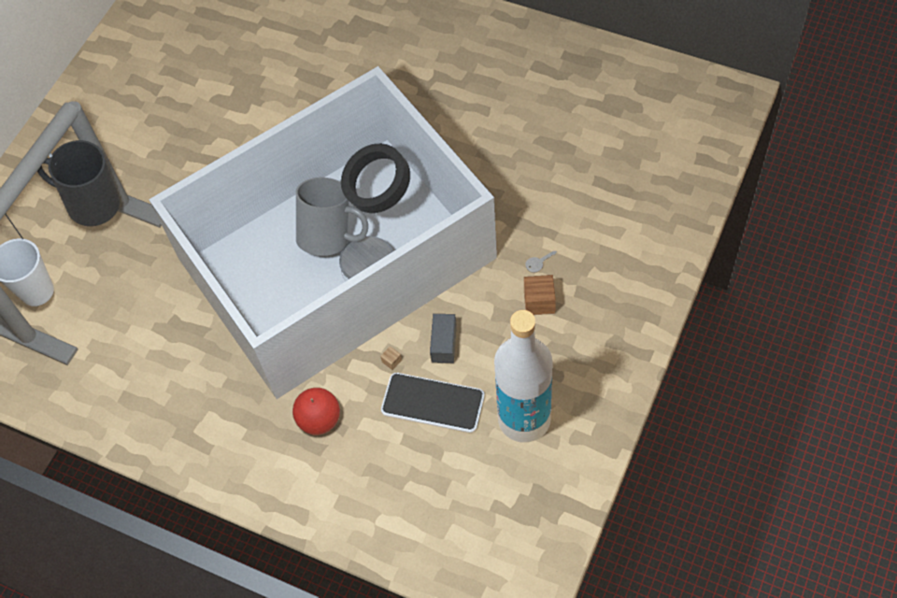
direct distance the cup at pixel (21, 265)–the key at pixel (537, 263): 0.77 metres
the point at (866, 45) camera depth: 2.93 metres
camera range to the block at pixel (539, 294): 1.81 metres
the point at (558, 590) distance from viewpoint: 1.64 metres
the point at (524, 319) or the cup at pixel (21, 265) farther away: the cup at pixel (21, 265)
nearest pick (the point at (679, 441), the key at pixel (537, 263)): the key at pixel (537, 263)
